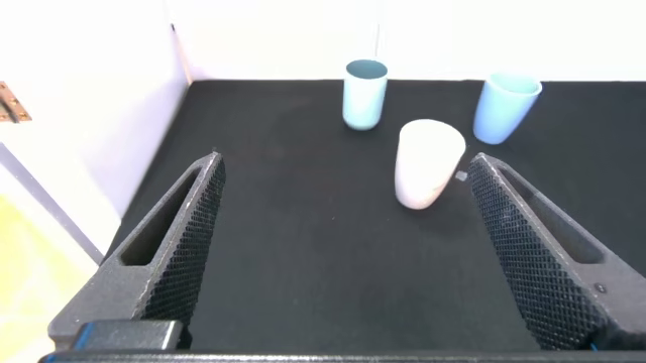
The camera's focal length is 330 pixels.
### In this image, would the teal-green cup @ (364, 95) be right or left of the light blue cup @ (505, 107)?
left

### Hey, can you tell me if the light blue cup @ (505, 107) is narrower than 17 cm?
Yes

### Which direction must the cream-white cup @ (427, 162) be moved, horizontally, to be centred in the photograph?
left

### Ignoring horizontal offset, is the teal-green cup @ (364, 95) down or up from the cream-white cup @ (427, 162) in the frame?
up

